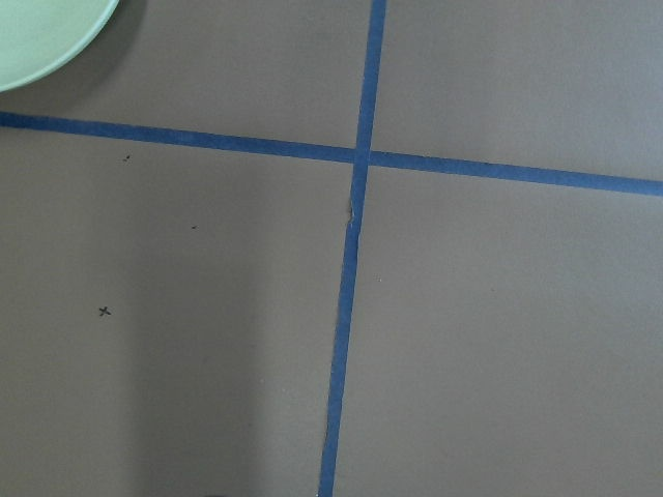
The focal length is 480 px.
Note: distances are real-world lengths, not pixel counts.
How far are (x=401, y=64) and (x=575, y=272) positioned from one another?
0.190m

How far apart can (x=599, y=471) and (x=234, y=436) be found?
0.265m

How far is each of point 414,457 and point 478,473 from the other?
48 mm

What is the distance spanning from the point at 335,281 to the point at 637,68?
0.258 m

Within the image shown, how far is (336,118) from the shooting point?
32.9 cm

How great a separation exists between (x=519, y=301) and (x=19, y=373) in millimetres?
355

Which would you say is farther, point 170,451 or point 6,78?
point 170,451

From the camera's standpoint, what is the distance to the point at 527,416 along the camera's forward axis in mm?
344

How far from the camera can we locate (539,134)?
0.333m

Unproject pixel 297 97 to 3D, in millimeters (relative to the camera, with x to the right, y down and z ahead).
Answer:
(-24, -102, 328)

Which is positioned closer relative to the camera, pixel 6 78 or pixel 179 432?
pixel 6 78

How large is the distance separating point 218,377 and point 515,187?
0.811ft

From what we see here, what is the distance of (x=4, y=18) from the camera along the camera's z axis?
12.28 inches

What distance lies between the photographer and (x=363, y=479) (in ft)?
1.126

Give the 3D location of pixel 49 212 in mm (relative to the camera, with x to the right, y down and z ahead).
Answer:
(-195, -23, 328)

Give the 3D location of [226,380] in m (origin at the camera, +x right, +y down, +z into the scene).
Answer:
(-0.075, 0.094, 0.337)

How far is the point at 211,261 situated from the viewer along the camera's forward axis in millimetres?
333

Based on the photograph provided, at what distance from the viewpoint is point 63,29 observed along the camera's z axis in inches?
12.06

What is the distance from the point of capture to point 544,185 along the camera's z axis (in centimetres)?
33.5

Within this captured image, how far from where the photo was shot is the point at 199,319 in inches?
13.17
